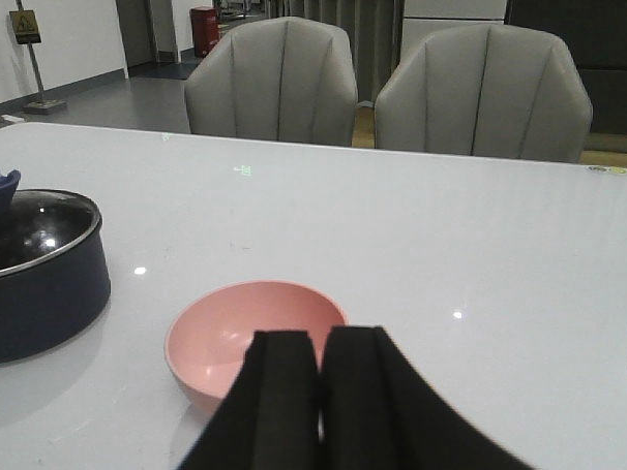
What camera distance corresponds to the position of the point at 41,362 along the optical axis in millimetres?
432

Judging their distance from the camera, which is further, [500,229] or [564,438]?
[500,229]

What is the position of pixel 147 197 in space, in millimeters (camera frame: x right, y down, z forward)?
(-240, -54, 733)

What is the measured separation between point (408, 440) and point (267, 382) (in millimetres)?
28

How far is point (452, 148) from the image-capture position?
1.250 meters

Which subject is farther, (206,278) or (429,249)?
(429,249)

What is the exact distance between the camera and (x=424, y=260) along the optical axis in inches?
22.45

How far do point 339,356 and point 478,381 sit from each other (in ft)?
1.118

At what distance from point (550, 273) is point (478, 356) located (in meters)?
0.170

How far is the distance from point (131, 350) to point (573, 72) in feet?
3.451

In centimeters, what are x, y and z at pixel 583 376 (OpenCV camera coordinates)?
(21.4, 11.3, 41.3)

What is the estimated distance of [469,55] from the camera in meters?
1.203

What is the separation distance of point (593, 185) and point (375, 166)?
1.038 ft

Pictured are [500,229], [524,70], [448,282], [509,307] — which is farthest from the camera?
[524,70]

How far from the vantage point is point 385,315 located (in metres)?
0.485

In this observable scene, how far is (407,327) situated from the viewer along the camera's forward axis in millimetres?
467

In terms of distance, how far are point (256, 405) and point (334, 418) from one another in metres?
0.014

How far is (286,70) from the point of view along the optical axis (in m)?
1.354

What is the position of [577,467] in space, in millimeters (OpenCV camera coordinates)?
(173, 153, 341)

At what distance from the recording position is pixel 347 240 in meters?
0.615

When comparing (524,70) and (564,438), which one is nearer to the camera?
(564,438)

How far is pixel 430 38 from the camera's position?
1.212 metres

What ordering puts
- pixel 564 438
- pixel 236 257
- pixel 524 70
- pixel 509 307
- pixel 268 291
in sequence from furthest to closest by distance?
1. pixel 524 70
2. pixel 236 257
3. pixel 509 307
4. pixel 268 291
5. pixel 564 438
